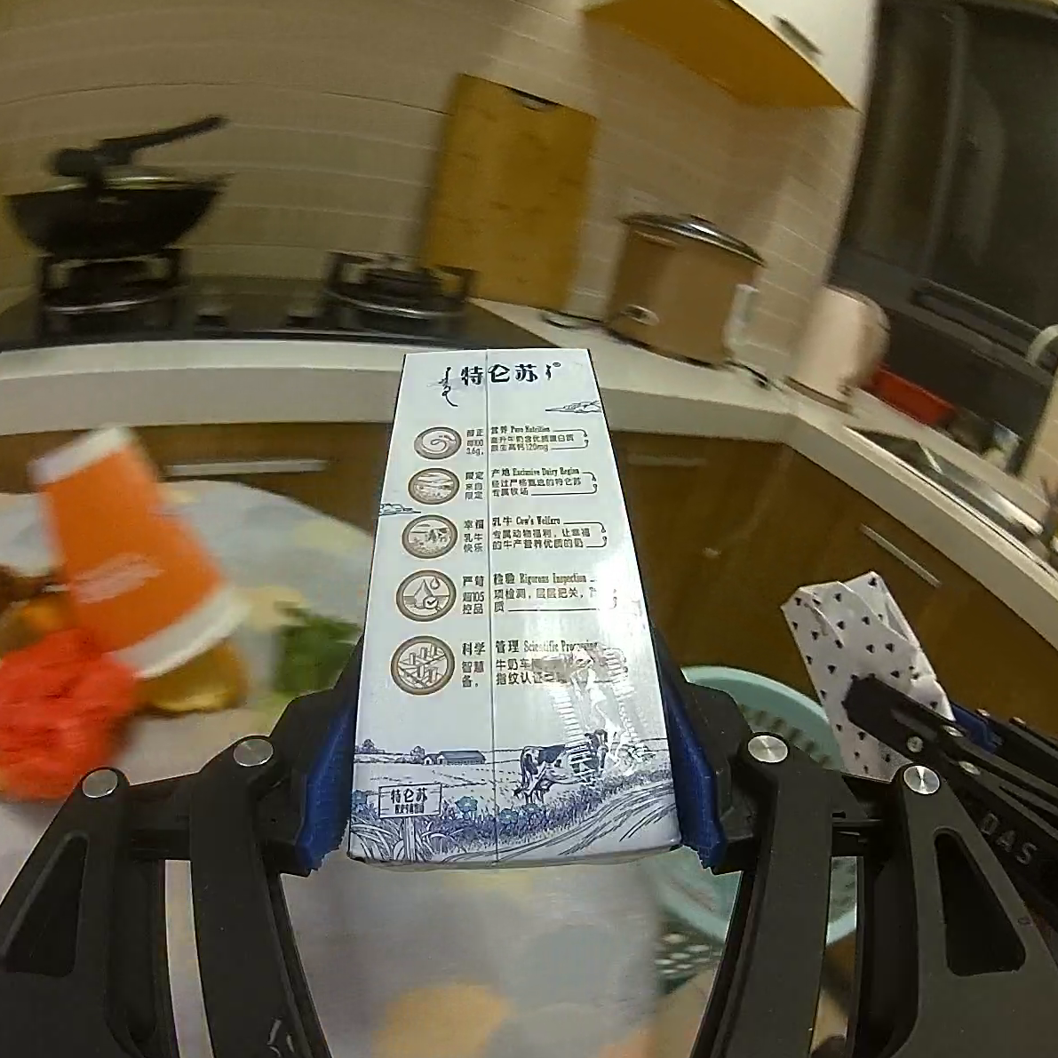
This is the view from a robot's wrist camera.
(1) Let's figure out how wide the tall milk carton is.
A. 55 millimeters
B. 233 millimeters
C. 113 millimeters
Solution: A.
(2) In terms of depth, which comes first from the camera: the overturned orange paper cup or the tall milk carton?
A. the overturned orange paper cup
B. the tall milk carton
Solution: B.
